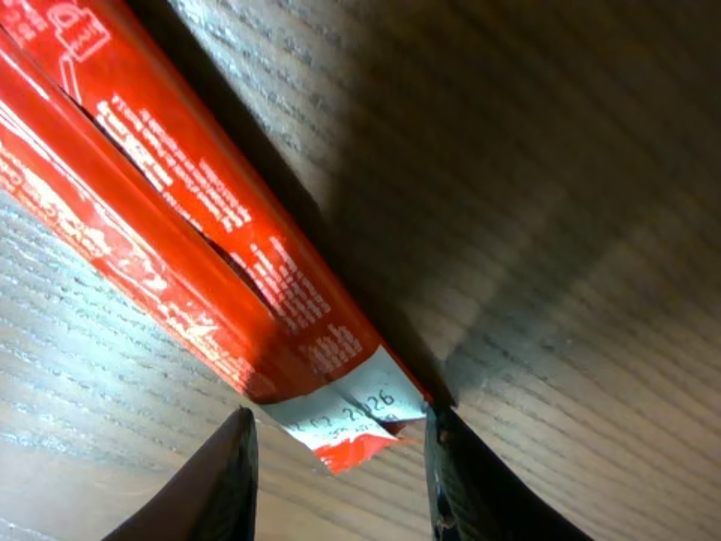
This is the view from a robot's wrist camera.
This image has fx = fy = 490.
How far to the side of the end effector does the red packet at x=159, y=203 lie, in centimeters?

left 2.4 centimeters

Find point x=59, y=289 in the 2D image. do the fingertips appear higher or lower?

lower

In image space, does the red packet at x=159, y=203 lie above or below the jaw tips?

above

